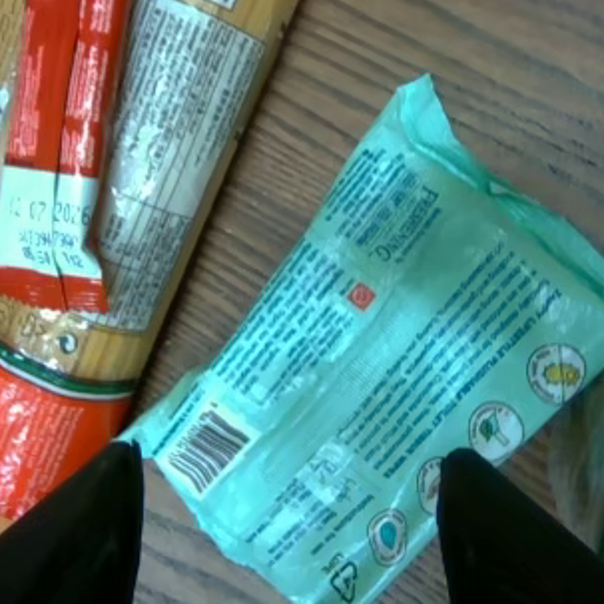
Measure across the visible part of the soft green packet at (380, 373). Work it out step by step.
True span ≈ 11.6 cm
Endpoints: (224, 554), (531, 199)
Span in pixels = √((531 − 224)² + (554 − 199)²) = 469 px
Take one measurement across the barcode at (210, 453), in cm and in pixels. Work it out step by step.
True span ≈ 1.3 cm
Endpoints: (186, 434), (226, 467)
Span in pixels = √((226 − 186)² + (467 − 434)²) = 52 px
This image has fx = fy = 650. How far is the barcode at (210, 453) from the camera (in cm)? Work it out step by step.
Distance from the camera = focal length × true span ÷ span in pixels = 650 × 1.3 ÷ 52 = 16.2 cm
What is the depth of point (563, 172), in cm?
16.1
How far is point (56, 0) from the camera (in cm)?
15.0
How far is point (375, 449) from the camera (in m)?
0.151
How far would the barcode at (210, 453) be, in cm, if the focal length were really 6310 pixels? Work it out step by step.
Distance from the camera = focal length × true span ÷ span in pixels = 6310 × 1.3 ÷ 52 = 157.8 cm
